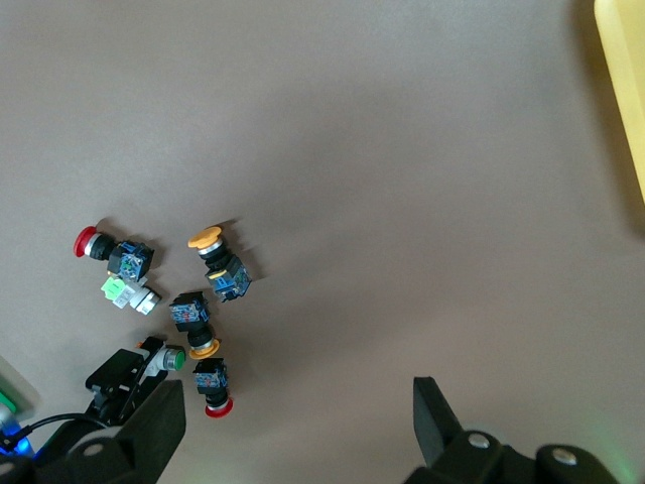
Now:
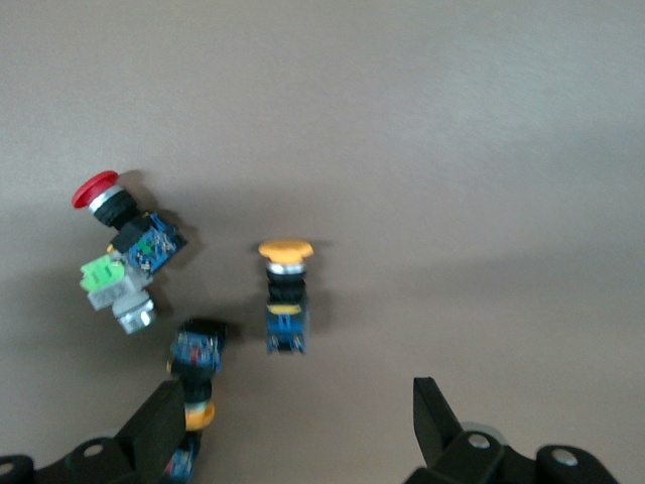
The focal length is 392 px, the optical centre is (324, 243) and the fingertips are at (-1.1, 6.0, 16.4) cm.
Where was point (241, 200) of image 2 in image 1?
[170, 213]
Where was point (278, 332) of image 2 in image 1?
[221, 289]
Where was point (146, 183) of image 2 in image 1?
[112, 224]
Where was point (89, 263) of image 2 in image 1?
[103, 284]
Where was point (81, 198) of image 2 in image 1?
[77, 249]
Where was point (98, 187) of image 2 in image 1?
[84, 239]
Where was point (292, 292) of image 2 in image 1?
[218, 262]
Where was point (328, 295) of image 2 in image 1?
[250, 253]
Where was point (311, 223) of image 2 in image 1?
[219, 211]
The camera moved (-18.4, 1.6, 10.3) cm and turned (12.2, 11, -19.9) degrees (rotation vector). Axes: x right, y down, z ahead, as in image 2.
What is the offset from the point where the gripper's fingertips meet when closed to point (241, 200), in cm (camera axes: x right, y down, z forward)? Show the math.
In image 1: (170, 213)
Lens distortion: small
Without the rotation = (170, 213) rotated by (-12.2, -11, 19.9) degrees = (85, 227)
Disparity in x = 85 - 241 = -156 px
Pixels from centre = 85 - 324 = -239 px
Depth = (focal length * move right - pixels from centre * move ahead) / disparity = (392 * (-18.4) - (-239) * 10.3) / (-156) = (-7212.8 - (-2461.7)) / (-156) = -4751.1 / (-156) = 30.5 cm
Right of the camera = (x - centre x) * depth / focal length = (241 - 324) * 30.5 / 392 = -6.5 cm
Down from the camera = (y - centre y) * depth / focal length = (200 - 243) * 30.5 / 392 = -3.3 cm
Offset = (right, down, depth) - fingertips = (-6.5, -3.3, 30.5) - (-1.1, 6.0, 16.4) = (-5.4, -9.3, 14.1) cm
Would the fingertips close on that exact spot? no
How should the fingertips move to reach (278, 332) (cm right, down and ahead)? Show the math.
In image 1: (221, 289)
Lens distortion: small
Without the rotation = (221, 289) rotated by (-12.2, -11, 19.9) degrees = (104, 325)
Disparity in x = 104 - 278 = -174 px
Pixels from centre = 104 - 324 = -220 px
Depth = (focal length * move right - pixels from centre * move ahead) / disparity = (392 * (-18.4) - (-220) * 10.3) / (-174) = (-7212.8 - (-2266)) / (-174) = -4946.8 / (-174) = 28.4 cm
Right of the camera = (x - centre x) * depth / focal length = (278 - 324) * 28.4 / 392 = -3.3 cm
Down from the camera = (y - centre y) * depth / focal length = (332 - 243) * 28.4 / 392 = 6.4 cm
Offset = (right, down, depth) - fingertips = (-3.3, 6.4, 28.4) - (-1.1, 6.0, 16.4) = (-2.2, 0.4, 12.0) cm
Would the fingertips close on that exact spot? no
